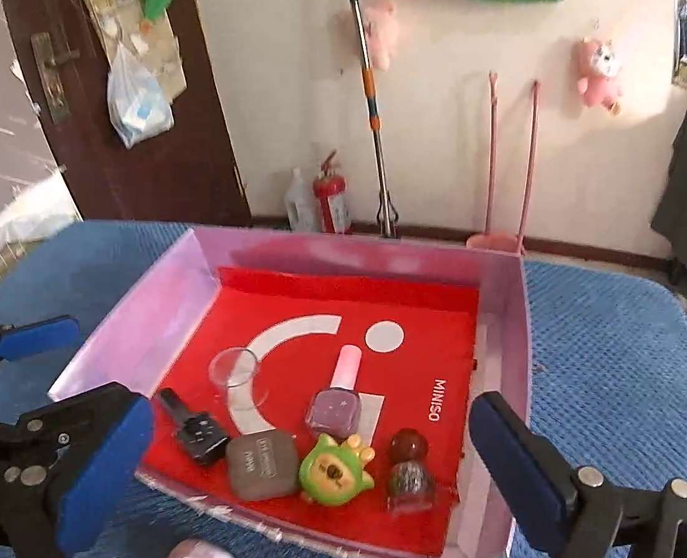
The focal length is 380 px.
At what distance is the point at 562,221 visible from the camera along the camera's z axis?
1.33 metres

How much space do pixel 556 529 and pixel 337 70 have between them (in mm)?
1413

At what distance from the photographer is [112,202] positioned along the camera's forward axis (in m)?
0.98

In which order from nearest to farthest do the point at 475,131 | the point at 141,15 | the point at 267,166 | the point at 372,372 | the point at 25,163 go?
the point at 372,372 < the point at 25,163 < the point at 141,15 < the point at 475,131 < the point at 267,166

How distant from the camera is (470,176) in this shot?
4.428 feet

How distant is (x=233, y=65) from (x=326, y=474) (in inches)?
59.45

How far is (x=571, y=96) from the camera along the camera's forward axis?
40.16 inches

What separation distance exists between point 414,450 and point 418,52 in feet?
4.09

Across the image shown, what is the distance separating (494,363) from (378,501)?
142mm

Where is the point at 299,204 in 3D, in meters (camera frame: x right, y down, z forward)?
(-0.181, -0.313, 1.572)

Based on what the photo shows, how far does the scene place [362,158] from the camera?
1444 millimetres

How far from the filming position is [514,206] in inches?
53.98

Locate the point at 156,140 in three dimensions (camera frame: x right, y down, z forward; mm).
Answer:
(-622, -474, 1123)

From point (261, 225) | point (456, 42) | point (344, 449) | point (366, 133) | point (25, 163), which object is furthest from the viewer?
point (261, 225)

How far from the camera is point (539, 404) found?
10.13 inches

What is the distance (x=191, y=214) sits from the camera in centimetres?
138.0

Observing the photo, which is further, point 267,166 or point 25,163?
point 267,166

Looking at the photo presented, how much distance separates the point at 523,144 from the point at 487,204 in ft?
0.94

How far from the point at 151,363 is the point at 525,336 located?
317mm

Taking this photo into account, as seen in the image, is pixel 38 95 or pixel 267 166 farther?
pixel 267 166

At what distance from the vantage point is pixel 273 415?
279 mm

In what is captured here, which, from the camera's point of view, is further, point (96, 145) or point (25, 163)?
point (96, 145)

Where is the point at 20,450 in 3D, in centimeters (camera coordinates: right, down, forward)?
(-11.5, 6.2, 9.0)
